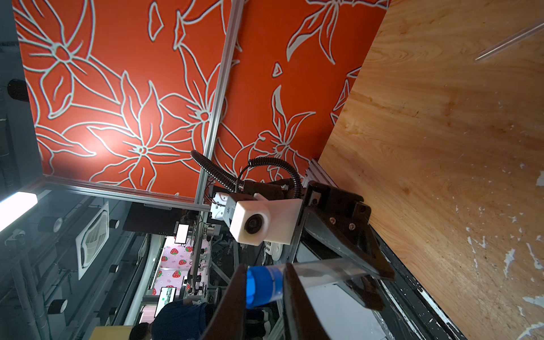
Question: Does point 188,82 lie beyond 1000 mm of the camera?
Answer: no

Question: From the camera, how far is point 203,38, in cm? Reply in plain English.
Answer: The distance from the camera to point 203,38 is 55.6 cm.

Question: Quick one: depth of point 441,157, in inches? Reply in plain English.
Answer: Relative to the camera, point 441,157 sits at a depth of 14.2 in.

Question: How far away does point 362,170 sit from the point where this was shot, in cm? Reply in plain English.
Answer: Point 362,170 lies at roughly 54.0 cm from the camera.

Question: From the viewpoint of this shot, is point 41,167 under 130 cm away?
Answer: yes

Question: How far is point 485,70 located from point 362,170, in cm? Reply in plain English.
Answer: The estimated distance from point 362,170 to point 485,70 is 28.9 cm.

